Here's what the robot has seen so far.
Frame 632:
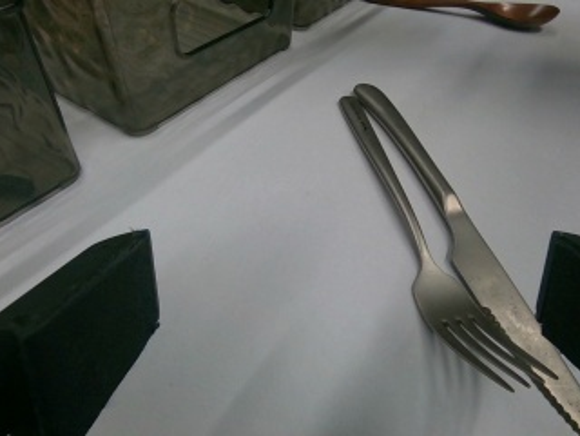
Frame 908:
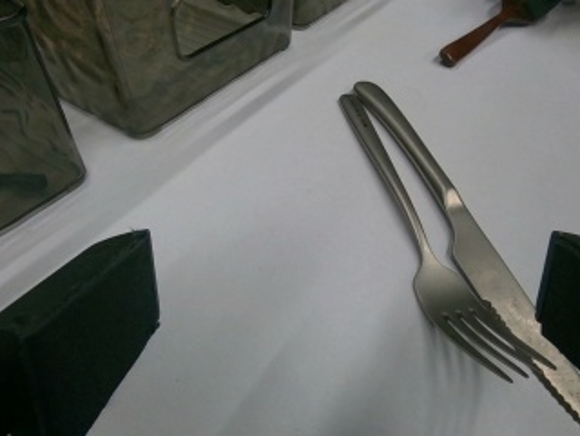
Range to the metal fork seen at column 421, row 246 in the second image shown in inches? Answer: 7.0
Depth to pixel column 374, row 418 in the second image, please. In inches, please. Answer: 5.1
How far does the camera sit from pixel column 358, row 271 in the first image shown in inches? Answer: 6.6
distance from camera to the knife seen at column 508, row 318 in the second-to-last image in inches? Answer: 6.1
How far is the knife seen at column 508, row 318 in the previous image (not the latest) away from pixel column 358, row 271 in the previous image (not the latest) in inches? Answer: 2.5
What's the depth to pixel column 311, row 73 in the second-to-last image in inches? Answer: 11.0
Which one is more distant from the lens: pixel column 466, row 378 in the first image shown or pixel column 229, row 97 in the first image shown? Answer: pixel column 229, row 97 in the first image shown
